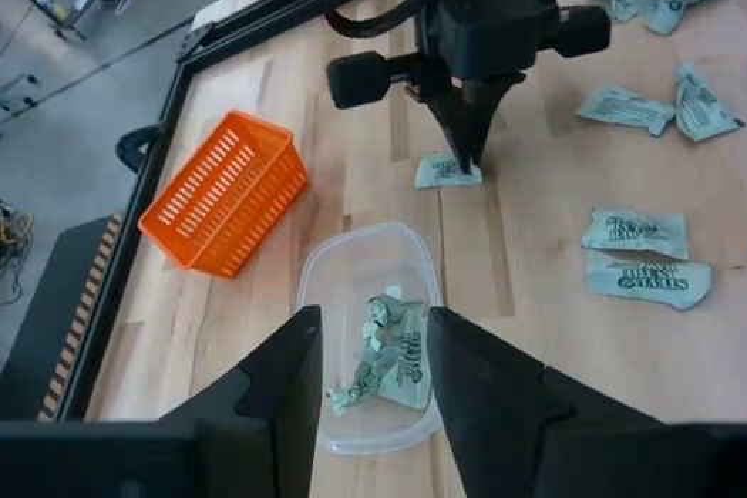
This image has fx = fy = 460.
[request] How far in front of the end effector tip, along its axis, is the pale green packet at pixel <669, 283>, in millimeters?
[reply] 133
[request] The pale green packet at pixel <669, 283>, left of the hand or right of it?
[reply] right
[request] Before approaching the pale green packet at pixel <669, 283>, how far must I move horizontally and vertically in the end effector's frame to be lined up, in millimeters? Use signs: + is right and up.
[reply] (173, -49)
